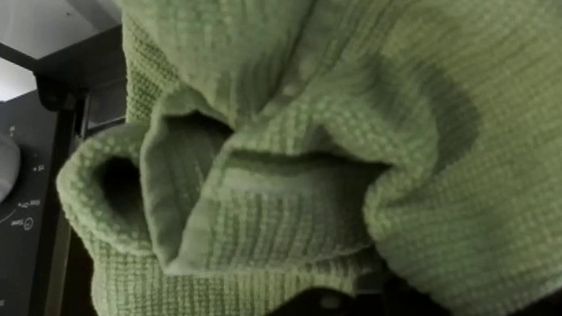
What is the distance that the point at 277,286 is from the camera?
0.14m

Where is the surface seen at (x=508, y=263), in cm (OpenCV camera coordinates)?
(4.4, 2.1, 10.5)

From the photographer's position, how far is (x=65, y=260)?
269mm

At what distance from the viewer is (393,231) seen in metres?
0.12

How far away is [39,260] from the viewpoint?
0.27m

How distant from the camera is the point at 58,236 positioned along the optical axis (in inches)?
10.72

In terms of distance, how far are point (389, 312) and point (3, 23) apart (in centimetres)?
23.5

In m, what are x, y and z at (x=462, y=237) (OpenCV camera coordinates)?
(0.037, 0.016, 0.111)

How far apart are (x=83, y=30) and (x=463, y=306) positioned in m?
0.25

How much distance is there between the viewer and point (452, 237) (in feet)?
0.37

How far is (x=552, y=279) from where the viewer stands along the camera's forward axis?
0.334 feet

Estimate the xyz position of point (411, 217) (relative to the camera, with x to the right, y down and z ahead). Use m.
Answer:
(0.027, 0.013, 0.115)

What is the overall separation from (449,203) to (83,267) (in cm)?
20.7

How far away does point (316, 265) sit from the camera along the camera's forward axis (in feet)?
0.44

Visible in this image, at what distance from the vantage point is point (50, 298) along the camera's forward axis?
26.1cm

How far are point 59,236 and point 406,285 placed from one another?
20.1cm
